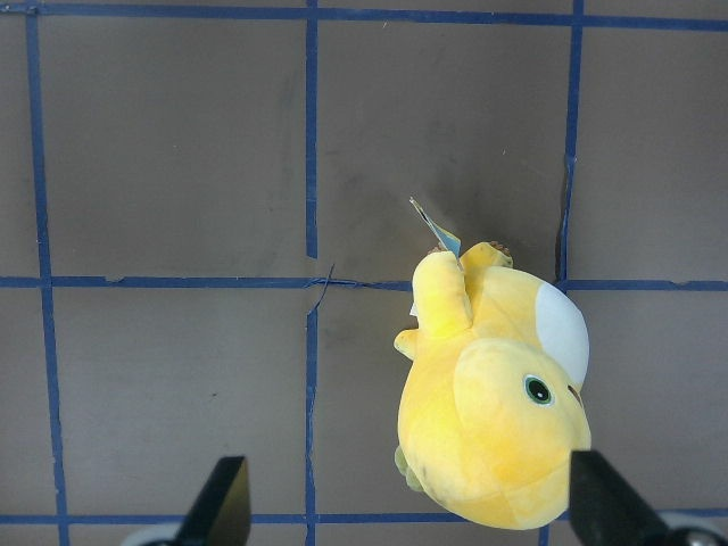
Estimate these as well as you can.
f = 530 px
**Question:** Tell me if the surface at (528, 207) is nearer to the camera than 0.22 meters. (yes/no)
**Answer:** No

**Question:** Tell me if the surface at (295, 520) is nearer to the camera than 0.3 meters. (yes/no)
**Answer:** No

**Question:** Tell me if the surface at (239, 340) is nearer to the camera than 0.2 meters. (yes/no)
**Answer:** No

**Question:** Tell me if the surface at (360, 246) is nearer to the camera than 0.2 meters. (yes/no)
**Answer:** No

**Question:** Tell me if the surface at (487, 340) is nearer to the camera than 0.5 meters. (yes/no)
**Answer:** Yes

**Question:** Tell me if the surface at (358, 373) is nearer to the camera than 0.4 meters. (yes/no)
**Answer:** No

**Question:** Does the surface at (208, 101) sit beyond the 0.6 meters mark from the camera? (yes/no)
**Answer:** No

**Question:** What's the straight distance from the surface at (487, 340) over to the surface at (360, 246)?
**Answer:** 0.182 meters

